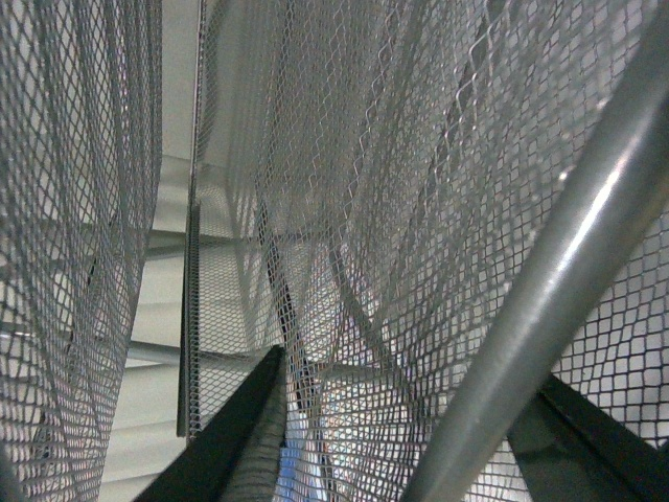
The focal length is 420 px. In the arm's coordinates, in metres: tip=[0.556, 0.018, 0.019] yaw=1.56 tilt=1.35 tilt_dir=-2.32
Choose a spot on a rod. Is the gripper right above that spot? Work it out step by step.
Rod: at (533, 282)
Where the gripper would land: (367, 349)
Error right in the picture ≈ 0.036 m
Error up in the picture ≈ 0.013 m
Picture right, in the arm's axes = (cos(yaw), sin(yaw)) = (cos(1.56), sin(1.56)) = (0.011, 1.000)
Picture up, in the arm's axes = (-sin(yaw), cos(yaw)) = (-1.000, 0.011)
Move = error right · picture right + error up · picture up = 0.036 · (0.011, 1.000) + 0.013 · (-1.000, 0.011) = (-0.013, 0.036) m
New position = tip + move = (0.556, 0.018) + (-0.013, 0.036) = (0.543, 0.054) m
Length of the move = √((-0.013)² + 0.036²) = 0.038 m
Lined up (within 0.02 m)? 0.038 ≥ 0.02, so no
